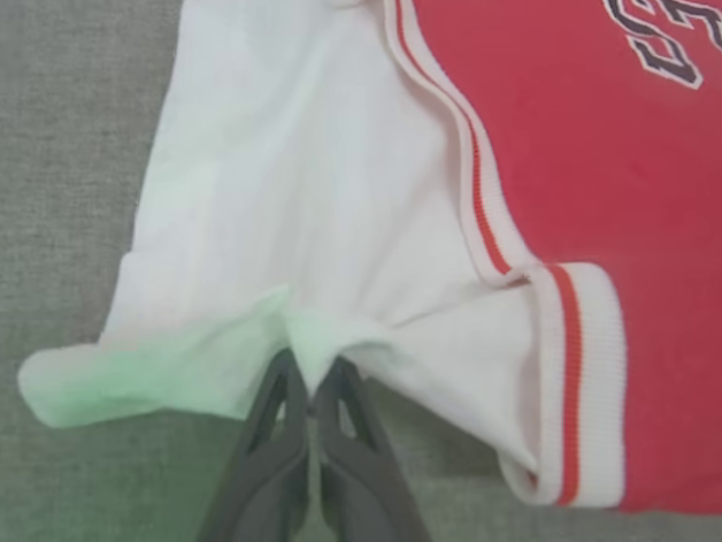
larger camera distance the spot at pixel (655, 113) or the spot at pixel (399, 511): the spot at pixel (655, 113)
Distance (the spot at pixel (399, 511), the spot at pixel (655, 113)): 14.5 cm
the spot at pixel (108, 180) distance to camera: 13.4 cm
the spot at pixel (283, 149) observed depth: 13.0 cm
